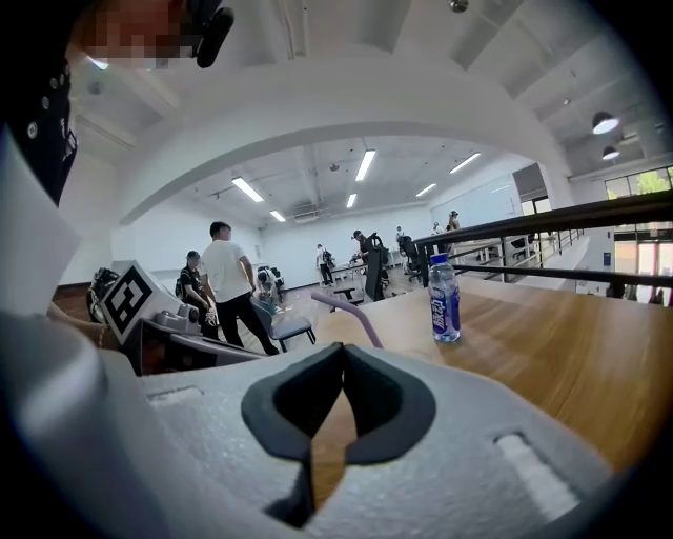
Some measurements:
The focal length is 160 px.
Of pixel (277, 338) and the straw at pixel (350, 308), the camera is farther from pixel (277, 338).
